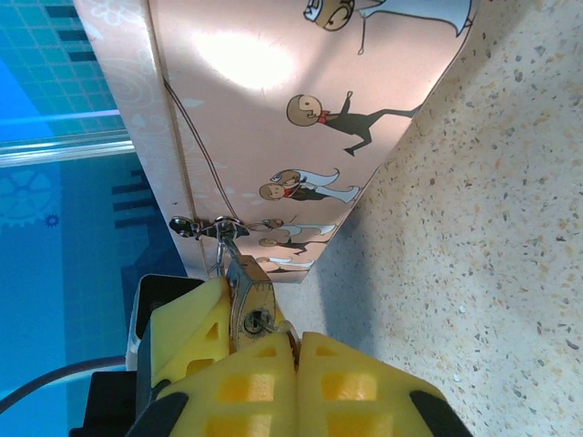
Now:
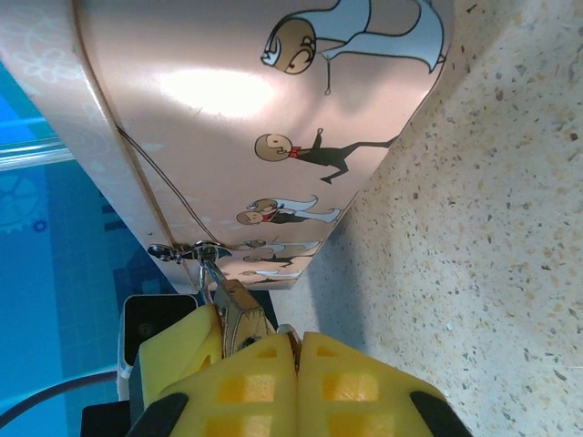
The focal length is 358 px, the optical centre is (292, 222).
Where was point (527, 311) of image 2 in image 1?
[541, 284]
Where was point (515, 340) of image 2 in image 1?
[528, 314]
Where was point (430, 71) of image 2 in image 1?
[457, 35]
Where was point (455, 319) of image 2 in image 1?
[468, 300]
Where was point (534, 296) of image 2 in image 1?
[548, 268]
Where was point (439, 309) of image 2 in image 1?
[452, 293]
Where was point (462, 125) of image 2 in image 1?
[481, 108]
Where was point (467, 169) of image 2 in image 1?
[485, 151]
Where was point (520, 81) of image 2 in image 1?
[539, 61]
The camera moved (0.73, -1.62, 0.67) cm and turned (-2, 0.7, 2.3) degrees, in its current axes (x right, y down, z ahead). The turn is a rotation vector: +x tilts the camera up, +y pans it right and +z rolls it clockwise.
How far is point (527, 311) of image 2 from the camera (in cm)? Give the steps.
Same point in image 1: (541, 284)
Lens distortion: small
Corrected for the turn = (541, 284) rotated by (2, -0.7, -2.3) degrees = (535, 261)
Parallax in y = 261 − 311 = -50 px
Pixels from centre = 261 − 222 = 39 px
Depth = (focal length × move down − pixels from centre × move ahead) ÷ parallax = (358 × (-1.62) − 39 × 0.67) ÷ (-50) = (-579.96 − 26.13) ÷ (-50) = -606.09 ÷ (-50) = 12.1 cm
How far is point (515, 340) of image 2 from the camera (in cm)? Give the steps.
Same point in image 1: (528, 314)
Lens distortion: small
Corrected for the turn = (528, 314) rotated by (2, -0.7, -2.3) degrees = (523, 291)
Parallax in y = 291 − 340 = -49 px
Pixels from centre = 291 − 222 = 69 px
Depth = (focal length × move down − pixels from centre × move ahead) ÷ parallax = (358 × (-1.62) − 69 × 0.67) ÷ (-49) = (-579.96 − 46.23) ÷ (-49) = -626.19 ÷ (-49) = 12.8 cm
